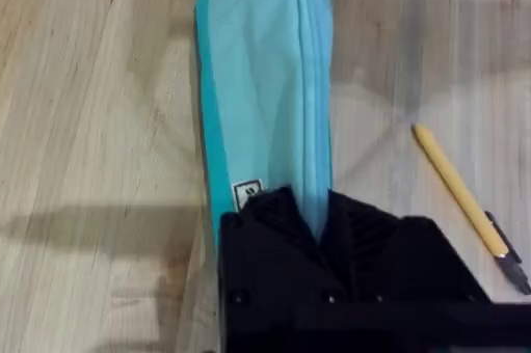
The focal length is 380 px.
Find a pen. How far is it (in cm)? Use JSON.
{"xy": [505, 258], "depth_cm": 27.7}
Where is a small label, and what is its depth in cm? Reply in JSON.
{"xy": [240, 188], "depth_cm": 21.7}
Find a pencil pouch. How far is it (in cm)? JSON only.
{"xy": [263, 19], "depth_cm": 21.0}
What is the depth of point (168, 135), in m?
0.266
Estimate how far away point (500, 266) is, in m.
0.281
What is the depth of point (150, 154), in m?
0.261
